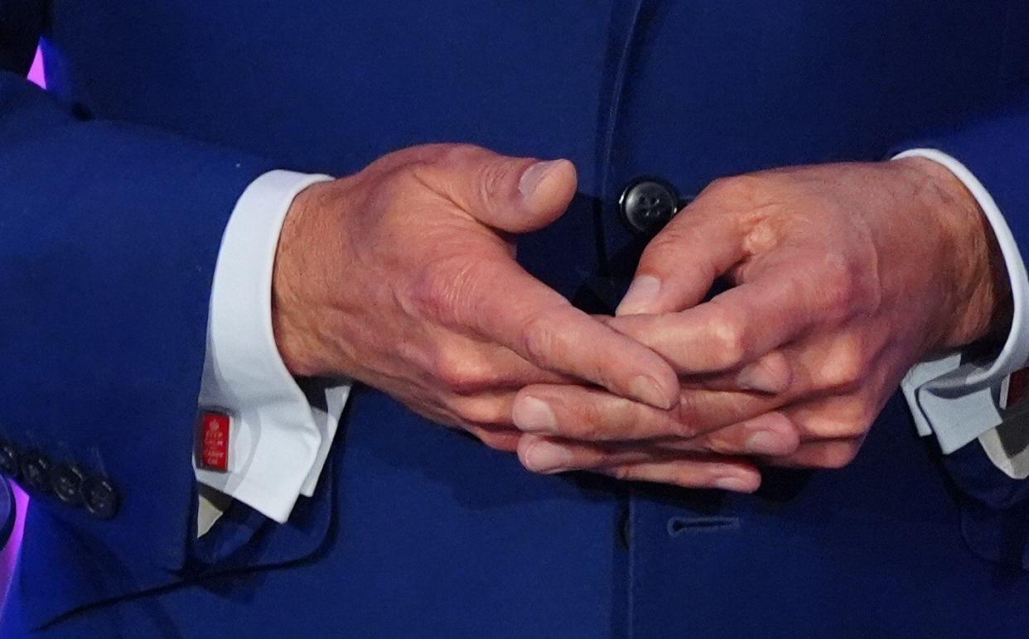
**How far is the buttonhole located at <701, 525> to the french cuff located at <258, 367>? (in inches) Answer in a sentence.**
I'd say 6.8 inches.

**Tell me the distance between the spot at <152, 37> and the spot at <600, 337>. (in inches) Answer in a sentence.**
I get 8.9 inches.

**How far does the camera sit from the french cuff located at <258, 367>? (in inches) Answer in a sentence.**
It's roughly 23.7 inches from the lens.

**Tell me if the buttonhole is farther away than the spot at <600, 337>.**
Yes

**Depth reading at the spot at <152, 37>? (in inches) Tell me briefly.**
About 24.8 inches.

